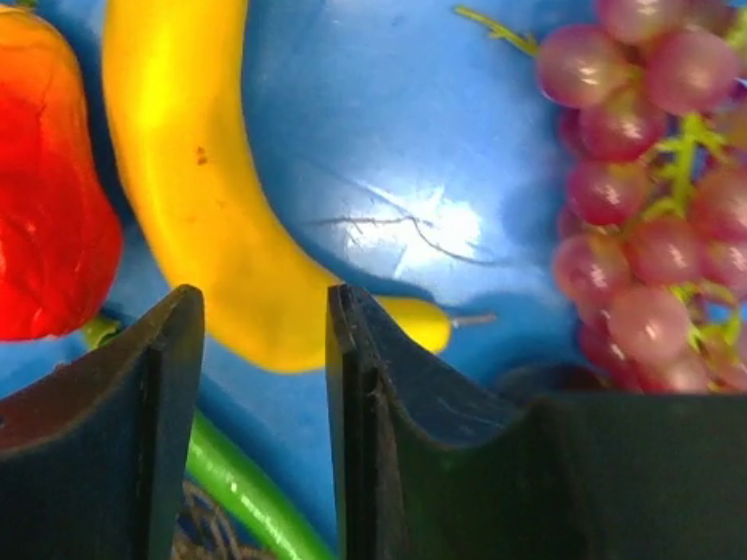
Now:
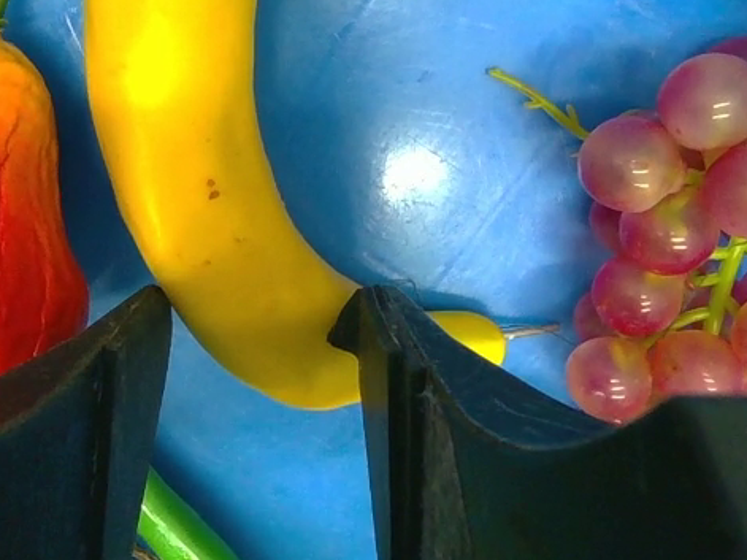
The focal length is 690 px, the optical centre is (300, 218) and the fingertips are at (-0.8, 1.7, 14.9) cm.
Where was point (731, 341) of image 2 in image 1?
[692, 218]
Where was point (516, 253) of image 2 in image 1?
[500, 172]
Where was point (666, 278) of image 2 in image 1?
[628, 168]
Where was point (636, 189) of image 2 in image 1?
[586, 85]
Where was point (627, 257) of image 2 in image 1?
[592, 157]
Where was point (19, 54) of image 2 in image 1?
[50, 25]
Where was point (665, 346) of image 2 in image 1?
[637, 236]
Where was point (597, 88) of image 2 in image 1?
[551, 17]
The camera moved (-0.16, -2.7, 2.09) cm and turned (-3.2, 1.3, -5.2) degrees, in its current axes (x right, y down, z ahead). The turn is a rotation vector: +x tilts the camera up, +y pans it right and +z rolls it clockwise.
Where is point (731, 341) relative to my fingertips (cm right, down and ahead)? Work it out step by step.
Same point in image 1: (692, 218)
Lens distortion: small
With the camera's turn undone = (692, 218) rotated by (3.2, -1.3, 5.2) degrees = (672, 214)
Parallax in y = 214 - 341 = -127 px
Pixels from centre = 214 - 218 = -4 px
Depth = (focal length * move down - pixels from centre * move ahead) / parallax = (690 * (-2.7) - (-4) * 2.09) / (-127) = (-1863 - (-8.36)) / (-127) = -1854.64 / (-127) = 14.6 cm
Right of the camera = (x - centre x) * depth / focal length = (731 - 300) * 14.6 / 690 = 9.1 cm
Down from the camera = (y - centre y) * depth / focal length = (341 - 218) * 14.6 / 690 = 2.6 cm
From the fingertips = (right, down, depth) - fingertips = (9.1, 2.6, 14.6) - (-0.8, 1.7, 14.9) = (9.9, 0.9, -0.3) cm
Between the fingers? no
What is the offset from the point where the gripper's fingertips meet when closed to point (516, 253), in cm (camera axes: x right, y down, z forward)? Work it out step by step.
Same point in image 1: (500, 172)
Lens distortion: small
With the camera's turn undone = (500, 172) rotated by (3.2, -1.3, 5.2) degrees = (489, 151)
Parallax in y = 151 - 253 = -102 px
Pixels from centre = 151 - 218 = -67 px
Depth = (focal length * move down - pixels from centre * move ahead) / parallax = (690 * (-2.7) - (-67) * 2.09) / (-102) = (-1863 - (-140.03)) / (-102) = -1722.97 / (-102) = 16.9 cm
Right of the camera = (x - centre x) * depth / focal length = (516 - 300) * 16.9 / 690 = 5.3 cm
Down from the camera = (y - centre y) * depth / focal length = (253 - 218) * 16.9 / 690 = 0.9 cm
From the fingertips = (right, down, depth) - fingertips = (5.3, 0.9, 16.9) - (-0.8, 1.7, 14.9) = (6.1, -0.8, 2.0) cm
Between the fingers? no
